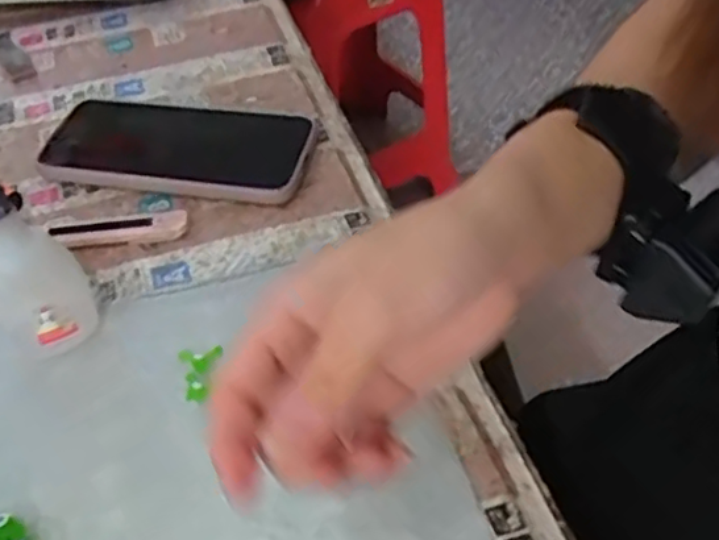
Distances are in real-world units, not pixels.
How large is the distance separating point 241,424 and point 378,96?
203.2cm

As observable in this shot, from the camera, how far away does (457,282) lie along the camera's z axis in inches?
9.97

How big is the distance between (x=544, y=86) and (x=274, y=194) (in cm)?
184.2

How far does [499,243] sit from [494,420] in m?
0.109

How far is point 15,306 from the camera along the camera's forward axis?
0.347 meters

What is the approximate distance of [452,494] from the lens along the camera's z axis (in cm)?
31.3

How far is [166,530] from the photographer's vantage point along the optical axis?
305 mm

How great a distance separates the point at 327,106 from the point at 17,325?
264mm

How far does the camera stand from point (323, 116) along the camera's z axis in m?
0.519

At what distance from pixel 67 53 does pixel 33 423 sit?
0.346 m

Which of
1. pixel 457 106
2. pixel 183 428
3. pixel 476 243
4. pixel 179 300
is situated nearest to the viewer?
pixel 476 243

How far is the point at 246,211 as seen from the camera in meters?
0.446

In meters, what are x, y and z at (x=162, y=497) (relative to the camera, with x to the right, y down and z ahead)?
(-0.083, 0.095, 0.317)

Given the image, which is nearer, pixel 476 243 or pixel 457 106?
pixel 476 243

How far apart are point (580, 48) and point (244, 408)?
223.3 centimetres

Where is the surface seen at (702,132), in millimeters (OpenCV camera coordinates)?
(136, -54, 327)

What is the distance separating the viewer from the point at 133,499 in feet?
1.041

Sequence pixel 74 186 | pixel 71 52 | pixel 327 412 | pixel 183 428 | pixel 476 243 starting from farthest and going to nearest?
pixel 71 52 > pixel 74 186 > pixel 183 428 > pixel 476 243 > pixel 327 412

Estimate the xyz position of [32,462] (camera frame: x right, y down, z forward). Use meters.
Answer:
(-0.143, 0.084, 0.329)

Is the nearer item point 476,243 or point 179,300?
point 476,243

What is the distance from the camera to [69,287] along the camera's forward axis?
36.0cm

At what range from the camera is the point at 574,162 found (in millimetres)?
302

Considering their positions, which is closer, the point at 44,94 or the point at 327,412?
the point at 327,412
